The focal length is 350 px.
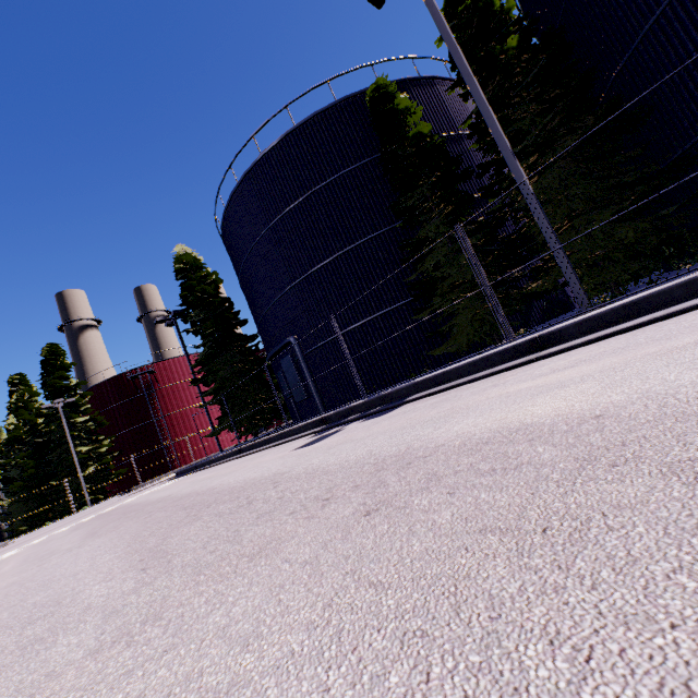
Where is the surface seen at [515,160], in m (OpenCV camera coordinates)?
(3.69, -4.17, 7.74)

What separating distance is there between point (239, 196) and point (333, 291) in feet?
24.9

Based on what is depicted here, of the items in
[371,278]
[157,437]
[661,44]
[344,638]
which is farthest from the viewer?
[157,437]

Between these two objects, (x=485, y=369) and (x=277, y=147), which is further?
(x=277, y=147)

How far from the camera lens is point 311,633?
0.88m

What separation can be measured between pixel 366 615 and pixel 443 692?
1.01ft

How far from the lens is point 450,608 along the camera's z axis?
762 mm

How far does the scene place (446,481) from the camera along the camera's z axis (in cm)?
153

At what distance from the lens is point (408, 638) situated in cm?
73

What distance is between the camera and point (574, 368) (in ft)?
9.41

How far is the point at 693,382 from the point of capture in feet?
4.85

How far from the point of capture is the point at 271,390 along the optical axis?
23.5m

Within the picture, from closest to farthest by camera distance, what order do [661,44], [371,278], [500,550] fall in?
[500,550]
[661,44]
[371,278]

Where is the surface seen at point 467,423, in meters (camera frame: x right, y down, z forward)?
(0.84, 0.53, 2.47)

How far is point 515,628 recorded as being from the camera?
642 mm

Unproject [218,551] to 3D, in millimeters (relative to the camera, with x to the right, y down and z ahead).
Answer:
(-713, 1106, 1908)

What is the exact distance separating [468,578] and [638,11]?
46.7ft

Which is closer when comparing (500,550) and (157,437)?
(500,550)

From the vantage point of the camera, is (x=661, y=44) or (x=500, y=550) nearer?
(x=500, y=550)

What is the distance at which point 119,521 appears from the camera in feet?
20.4

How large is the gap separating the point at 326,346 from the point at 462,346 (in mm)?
6475

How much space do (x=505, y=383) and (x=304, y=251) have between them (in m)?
13.5

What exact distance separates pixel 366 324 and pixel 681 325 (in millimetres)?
11998
